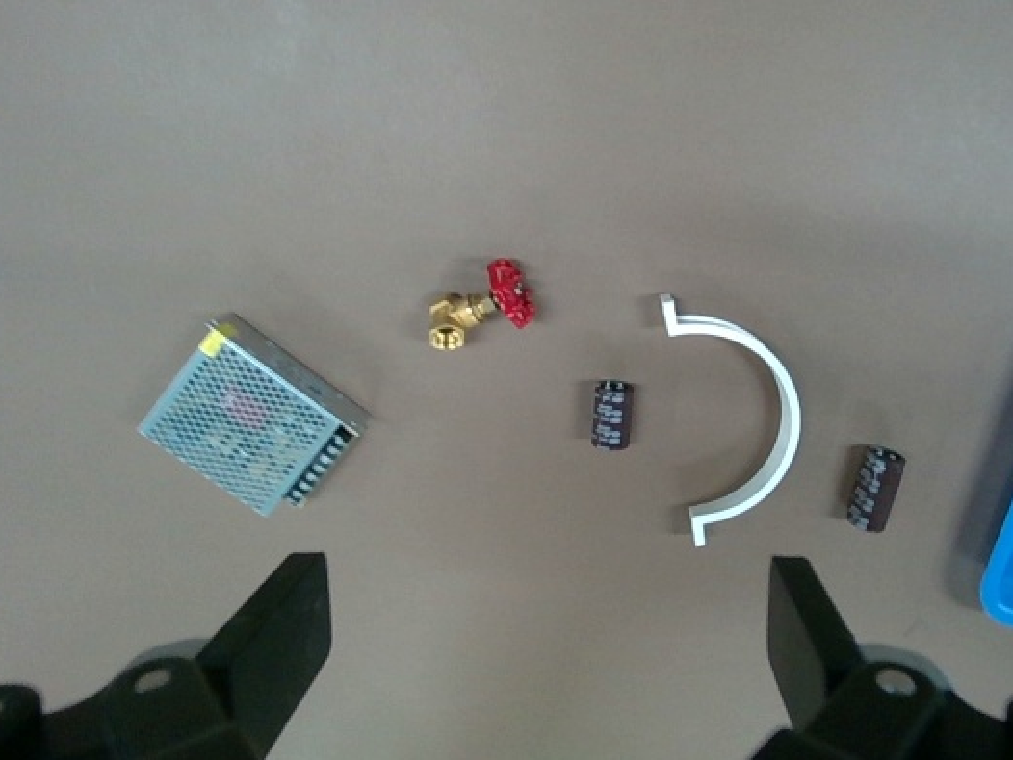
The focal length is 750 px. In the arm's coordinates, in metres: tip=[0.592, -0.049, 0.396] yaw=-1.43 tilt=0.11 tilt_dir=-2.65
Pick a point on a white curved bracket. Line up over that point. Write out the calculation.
White curved bracket: at (767, 478)
Going straight down, the gripper lands at: (561, 296)
Gap right in the image: about 0.154 m
Gap up in the image: about -0.143 m
Image right, in the arm's axes = (cos(yaw), sin(yaw)) = (cos(-1.43), sin(-1.43)) = (0.140, -0.990)
Image up, in the arm's axes = (-sin(yaw), cos(yaw)) = (0.990, 0.140)
Move = gap right * image right + gap up * image up = 0.154 * (0.140, -0.990) + (-0.143) * (0.990, 0.140) = (-0.120, -0.172) m
New position = tip + move = (0.592, -0.049) + (-0.120, -0.172) = (0.472, -0.221) m
Distance to move = sqrt((-0.120)^2 + (-0.172)^2) = 0.210 m
Lined up before moving (within 0.02 m)? 0.210 >= 0.02, so no
